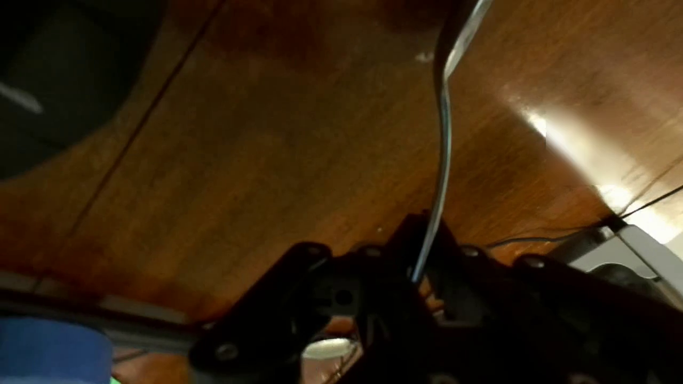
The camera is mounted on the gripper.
The real-world distance between pixel (657, 89) and pixel (86, 226) is approximately 0.375 meters.
Comparing pixel (657, 89) and pixel (475, 51), the smaller distance from the camera belongs to pixel (475, 51).
The distance of pixel (307, 141) from pixel (623, 114) is about 0.248 meters.
Relative to the camera, pixel (307, 141) is deeper than pixel (578, 272) by 0.081 meters.
From the lens, pixel (86, 226) is about 0.185 meters away.
